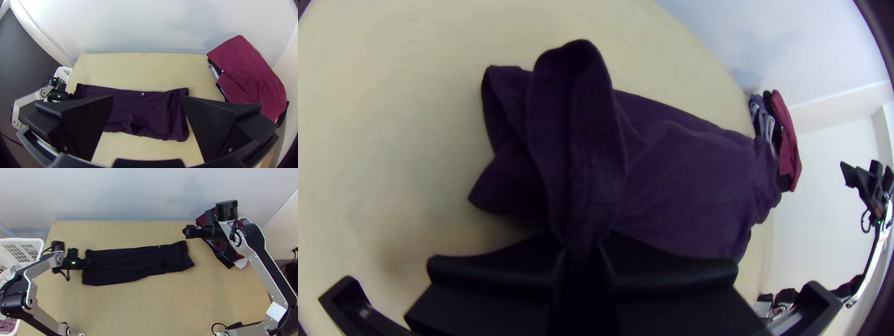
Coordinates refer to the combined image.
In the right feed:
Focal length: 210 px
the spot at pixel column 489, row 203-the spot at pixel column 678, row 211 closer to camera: the spot at pixel column 489, row 203
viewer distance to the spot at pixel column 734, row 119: 11.3 in
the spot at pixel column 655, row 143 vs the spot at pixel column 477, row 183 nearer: the spot at pixel column 477, row 183
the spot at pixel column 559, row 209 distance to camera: 3.1 in
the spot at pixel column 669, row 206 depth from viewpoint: 6.0 in
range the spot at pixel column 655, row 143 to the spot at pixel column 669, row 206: 1.9 in
